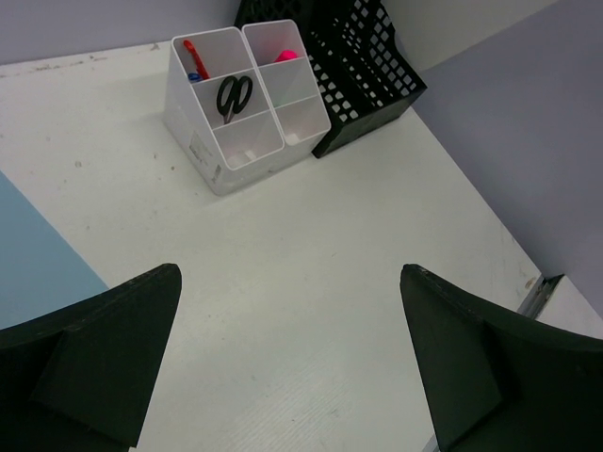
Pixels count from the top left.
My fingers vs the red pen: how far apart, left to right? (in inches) Left: 4.9 inches
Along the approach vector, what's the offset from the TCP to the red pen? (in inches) Approx. 13.6 inches
